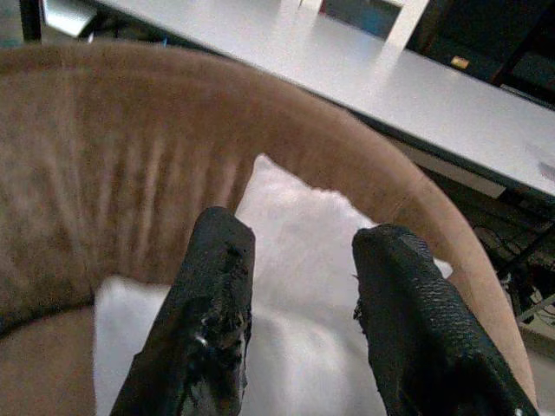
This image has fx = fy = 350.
I'm wondering how far pixel [182, 129] is from pixel [478, 289]. Give it in cm. Round it.
Answer:
About 44 centimetres.
How far into the scene is pixel [161, 229], counting from the camera (cm)? Round it.
Answer:
Roughly 50 centimetres from the viewpoint.
How far is pixel [173, 181] from where the picture was taken (cm)? Round it.
Answer:
The camera is 49 centimetres from pixel [173, 181].
distance camera pixel [225, 263]
Give it in cm. Round it.
Answer:
It's 7 centimetres away.
What is the distance between the camera and pixel [489, 321] (cm)? Round it.
Answer:
It's roughly 43 centimetres from the lens.
What distance is pixel [182, 129] from the camera at (cm)? Round it.
Answer:
48 centimetres or so.
How far is pixel [310, 208] from where the picture was taken (cm)? Round it.
Answer:
Looks like 41 centimetres.
